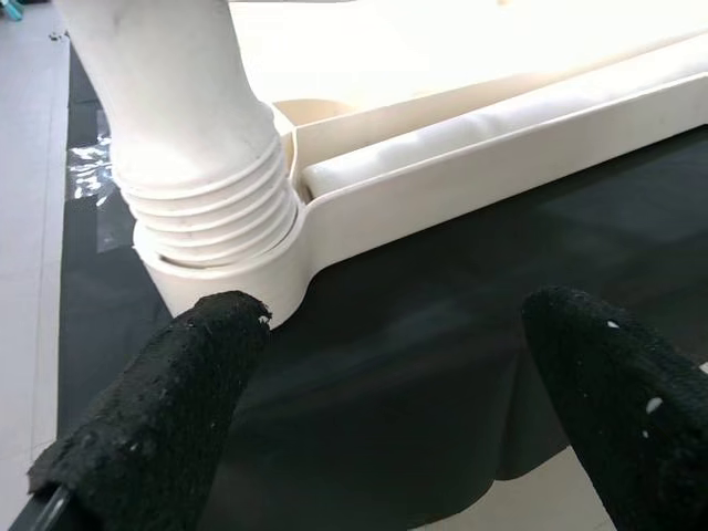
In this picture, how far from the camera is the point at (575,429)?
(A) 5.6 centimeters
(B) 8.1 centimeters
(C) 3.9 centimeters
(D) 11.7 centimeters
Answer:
B
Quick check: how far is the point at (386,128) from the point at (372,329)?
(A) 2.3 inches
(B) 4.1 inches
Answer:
B
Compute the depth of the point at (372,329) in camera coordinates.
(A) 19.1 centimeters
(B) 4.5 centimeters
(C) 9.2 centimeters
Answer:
A
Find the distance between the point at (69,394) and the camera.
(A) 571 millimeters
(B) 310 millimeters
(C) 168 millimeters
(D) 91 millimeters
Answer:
C
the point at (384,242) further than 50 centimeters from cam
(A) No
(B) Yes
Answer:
A
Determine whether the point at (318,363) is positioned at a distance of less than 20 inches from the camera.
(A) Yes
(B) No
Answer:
A
